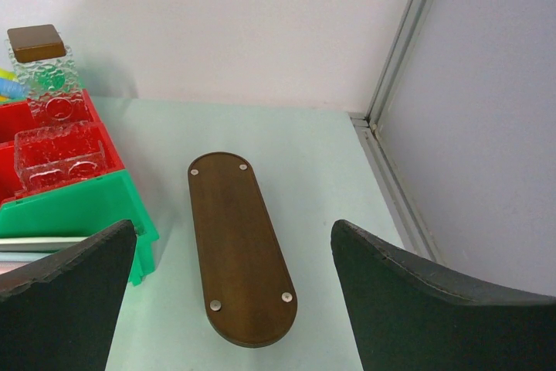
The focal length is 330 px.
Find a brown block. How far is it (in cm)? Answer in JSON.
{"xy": [35, 40], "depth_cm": 44.5}
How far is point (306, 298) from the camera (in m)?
0.393
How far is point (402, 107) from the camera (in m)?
0.633
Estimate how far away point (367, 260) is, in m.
0.109
